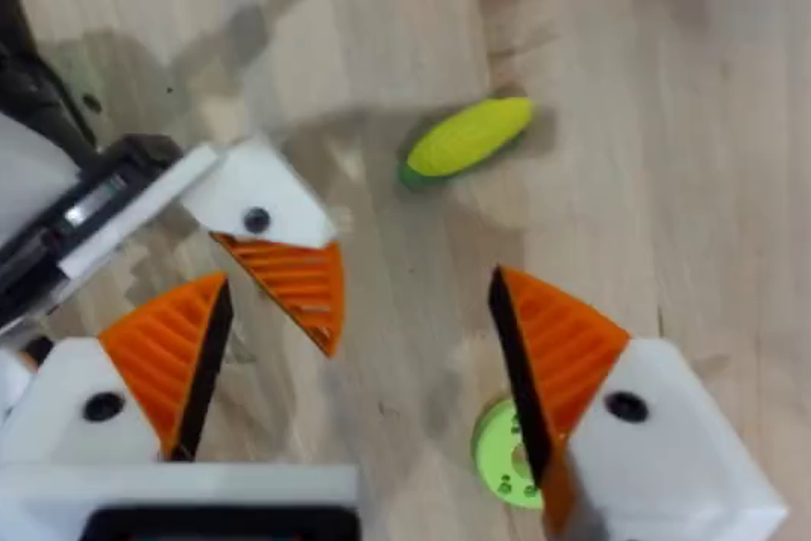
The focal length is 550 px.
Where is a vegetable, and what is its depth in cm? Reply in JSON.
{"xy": [466, 138], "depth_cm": 34.5}
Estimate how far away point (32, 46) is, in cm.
36.8
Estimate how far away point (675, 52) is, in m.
0.354
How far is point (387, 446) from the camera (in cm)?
43.1
